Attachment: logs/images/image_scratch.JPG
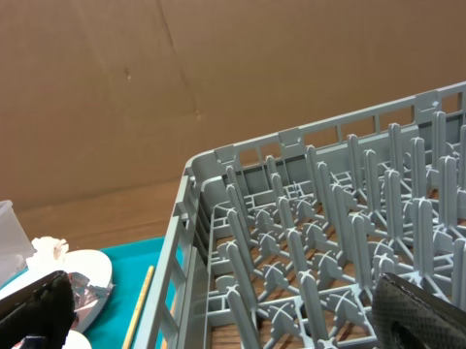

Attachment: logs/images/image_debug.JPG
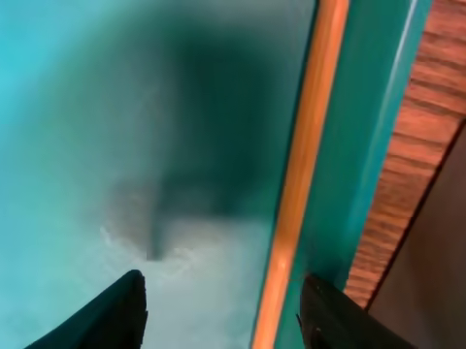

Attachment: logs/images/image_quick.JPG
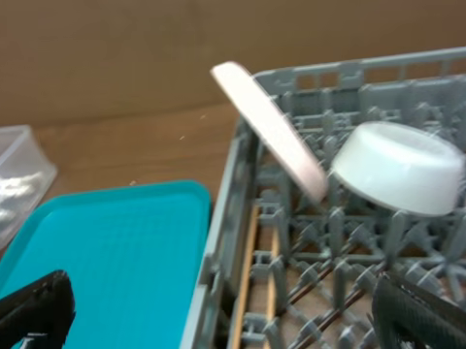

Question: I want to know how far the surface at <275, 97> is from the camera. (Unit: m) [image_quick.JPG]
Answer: The z-distance from the camera to the surface at <275, 97> is 0.493 m.

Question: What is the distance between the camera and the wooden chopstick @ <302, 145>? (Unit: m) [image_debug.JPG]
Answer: The wooden chopstick @ <302, 145> is at a depth of 0.090 m.

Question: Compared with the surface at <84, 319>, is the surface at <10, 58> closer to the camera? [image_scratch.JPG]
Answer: no

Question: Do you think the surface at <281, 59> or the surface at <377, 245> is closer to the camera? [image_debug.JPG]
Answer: Depth-wise, of the surface at <281, 59> and the surface at <377, 245>, the nearer is the surface at <281, 59>.

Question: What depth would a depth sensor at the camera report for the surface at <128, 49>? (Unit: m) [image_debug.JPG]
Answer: The surface at <128, 49> lies at roughly 0.084 m from the camera.

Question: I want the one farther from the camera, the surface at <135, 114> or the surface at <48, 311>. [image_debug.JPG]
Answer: Of the surface at <135, 114> and the surface at <48, 311>, the one sitting further away is the surface at <48, 311>.

